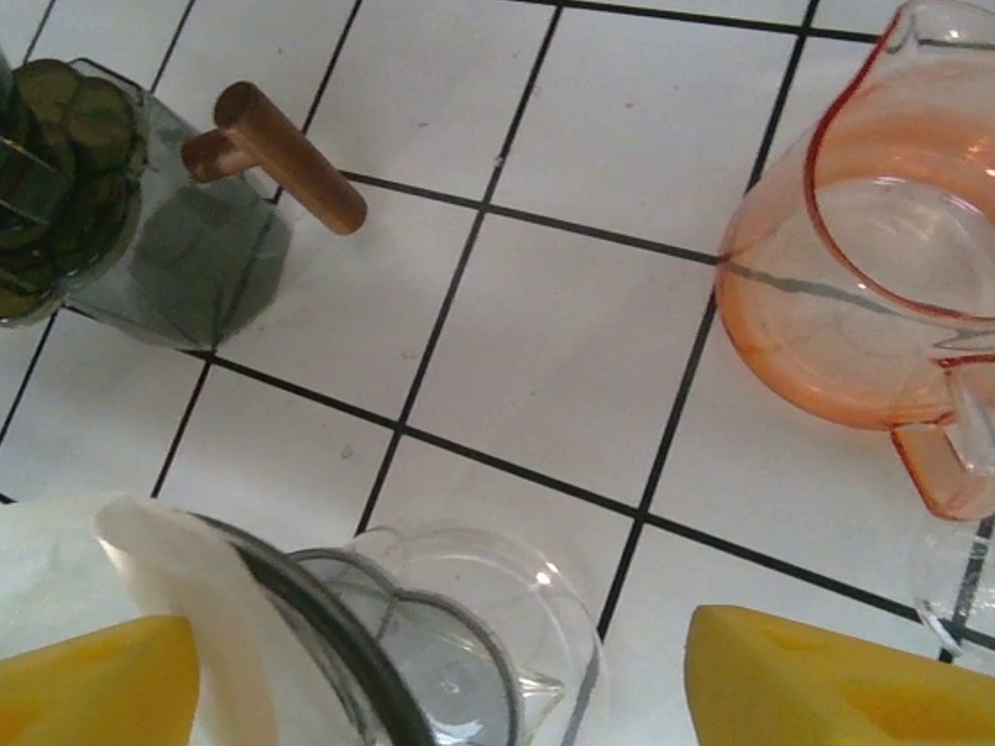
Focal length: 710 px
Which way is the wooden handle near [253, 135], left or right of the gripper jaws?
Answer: left
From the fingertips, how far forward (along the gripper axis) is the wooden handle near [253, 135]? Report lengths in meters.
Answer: 0.179
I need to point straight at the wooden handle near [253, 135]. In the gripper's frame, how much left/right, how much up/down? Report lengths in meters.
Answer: left 0.059 / up 0.043
